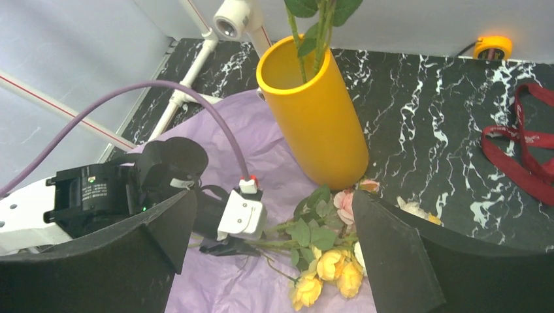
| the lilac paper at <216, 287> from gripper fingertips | 44 centimetres |
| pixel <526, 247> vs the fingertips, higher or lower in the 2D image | lower |
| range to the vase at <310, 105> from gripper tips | 19 centimetres |
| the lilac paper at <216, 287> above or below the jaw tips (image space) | below |
